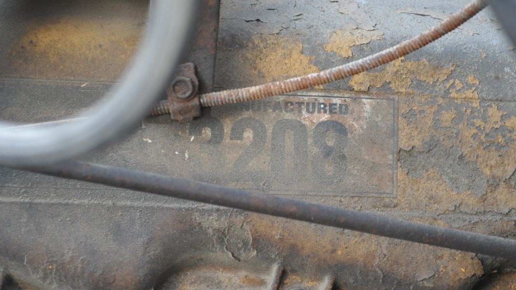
Estimate the distance between the camera and the corroded metal bracket located at [184, 94]. No need to be exact.
Answer:
484 mm
Length of the straight line joining the bent steel rod located at [322, 215] and the corroded metal bracket located at [184, 94]? No need to be exact.
Answer:
91 mm
Give me the range from the camera to the spot at [2, 285]. No need to be exact.
Answer:
483 mm
Work out how far the bent steel rod located at [322, 215] is from the camera's viewpoint. No need to be exact.
Answer:
449 mm
